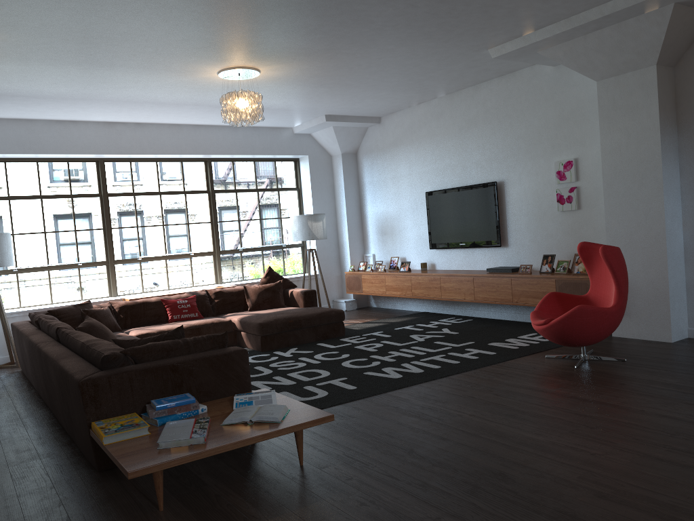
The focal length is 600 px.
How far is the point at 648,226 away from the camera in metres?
5.64

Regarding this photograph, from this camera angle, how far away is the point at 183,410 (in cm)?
345

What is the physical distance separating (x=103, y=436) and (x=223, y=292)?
16.0 ft

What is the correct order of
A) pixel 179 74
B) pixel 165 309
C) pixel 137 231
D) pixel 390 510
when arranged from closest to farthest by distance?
pixel 390 510 → pixel 179 74 → pixel 165 309 → pixel 137 231

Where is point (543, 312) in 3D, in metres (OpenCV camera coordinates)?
(1.78, 0.47, 5.46)

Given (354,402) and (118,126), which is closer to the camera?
(354,402)

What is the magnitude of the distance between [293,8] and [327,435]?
3.14m

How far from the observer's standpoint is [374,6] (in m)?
4.68

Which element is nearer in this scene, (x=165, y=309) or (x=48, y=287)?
(x=165, y=309)

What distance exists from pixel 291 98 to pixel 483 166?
8.47 ft

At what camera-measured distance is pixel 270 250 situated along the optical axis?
980 cm

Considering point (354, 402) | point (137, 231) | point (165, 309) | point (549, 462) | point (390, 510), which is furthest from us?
point (137, 231)

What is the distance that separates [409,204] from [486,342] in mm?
3224

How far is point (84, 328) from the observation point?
511 centimetres

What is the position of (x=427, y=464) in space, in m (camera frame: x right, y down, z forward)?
(0.43, 1.08, 3.19)

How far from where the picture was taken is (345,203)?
9.81 metres

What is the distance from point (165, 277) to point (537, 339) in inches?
211

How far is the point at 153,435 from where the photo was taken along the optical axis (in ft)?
10.5

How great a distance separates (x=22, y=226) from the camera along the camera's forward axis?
7.78m

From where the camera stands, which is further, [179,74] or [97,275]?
[97,275]

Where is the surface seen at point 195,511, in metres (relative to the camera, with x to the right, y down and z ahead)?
(-0.72, 1.19, 2.85)

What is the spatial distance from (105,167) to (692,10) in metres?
7.15

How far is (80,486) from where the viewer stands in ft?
10.7
